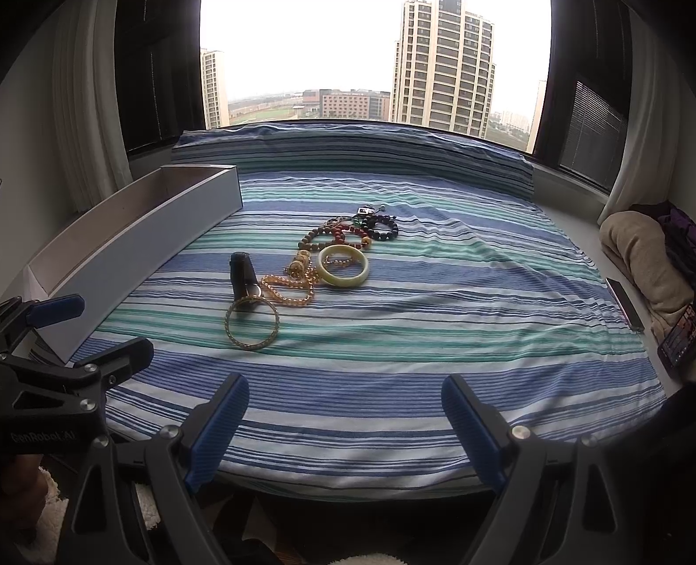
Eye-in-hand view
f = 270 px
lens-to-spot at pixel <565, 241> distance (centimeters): 54.2
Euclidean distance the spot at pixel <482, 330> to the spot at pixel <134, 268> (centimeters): 53.4
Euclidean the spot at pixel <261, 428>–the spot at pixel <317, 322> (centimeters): 14.4
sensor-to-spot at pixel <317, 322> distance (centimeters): 32.4
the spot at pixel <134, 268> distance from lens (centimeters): 34.2
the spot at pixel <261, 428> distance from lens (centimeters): 22.0
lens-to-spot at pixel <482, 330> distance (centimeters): 32.1
